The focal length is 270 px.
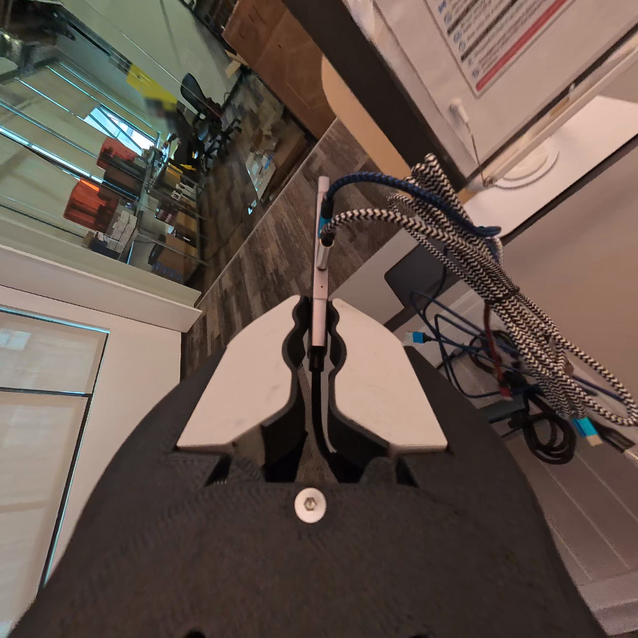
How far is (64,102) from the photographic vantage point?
14.404 feet

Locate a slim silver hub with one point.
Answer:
[320,272]

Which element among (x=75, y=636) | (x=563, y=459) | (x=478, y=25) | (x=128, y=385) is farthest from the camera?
(x=128, y=385)

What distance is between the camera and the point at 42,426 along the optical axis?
1.97 metres

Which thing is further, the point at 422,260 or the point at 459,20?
the point at 422,260

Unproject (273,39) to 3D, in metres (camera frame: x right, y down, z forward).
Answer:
(-0.316, -1.949, 1.865)

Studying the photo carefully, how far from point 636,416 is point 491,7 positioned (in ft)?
1.16

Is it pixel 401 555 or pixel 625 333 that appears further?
pixel 625 333

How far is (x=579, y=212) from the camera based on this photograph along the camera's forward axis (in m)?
0.36

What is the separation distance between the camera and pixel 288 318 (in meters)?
0.11

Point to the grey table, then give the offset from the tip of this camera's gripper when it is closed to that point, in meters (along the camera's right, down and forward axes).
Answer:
(569, 276), offset (0.327, -0.047, 0.205)

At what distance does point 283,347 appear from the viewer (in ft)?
0.31

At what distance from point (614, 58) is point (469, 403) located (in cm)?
41.6

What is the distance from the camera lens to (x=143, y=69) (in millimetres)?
4751

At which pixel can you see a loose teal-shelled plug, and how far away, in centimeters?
[414,336], 38.0 centimeters

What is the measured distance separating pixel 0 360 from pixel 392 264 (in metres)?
3.03

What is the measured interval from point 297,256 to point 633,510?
2037 mm

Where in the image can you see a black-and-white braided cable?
(459, 255)

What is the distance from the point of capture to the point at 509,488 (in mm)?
56

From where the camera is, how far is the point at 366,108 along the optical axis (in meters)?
0.29

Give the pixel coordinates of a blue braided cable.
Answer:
(390, 183)

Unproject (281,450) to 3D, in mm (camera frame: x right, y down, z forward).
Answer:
(-10, 36, 73)

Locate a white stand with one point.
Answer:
[519, 168]
